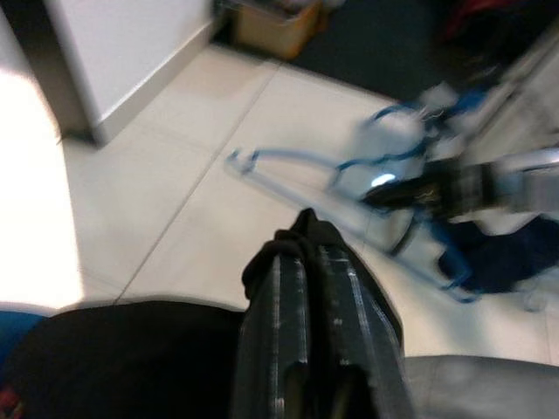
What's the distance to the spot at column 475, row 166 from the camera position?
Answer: I'd estimate 34.5 centimetres.
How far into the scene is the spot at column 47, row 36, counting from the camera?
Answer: Estimated at 86.1 centimetres.
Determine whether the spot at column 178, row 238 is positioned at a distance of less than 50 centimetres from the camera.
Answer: no
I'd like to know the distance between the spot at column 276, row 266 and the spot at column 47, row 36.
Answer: 105.3 centimetres
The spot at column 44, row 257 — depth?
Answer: Somewhere near 91.8 centimetres.
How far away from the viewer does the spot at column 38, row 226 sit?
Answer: I'd say 96.9 centimetres.
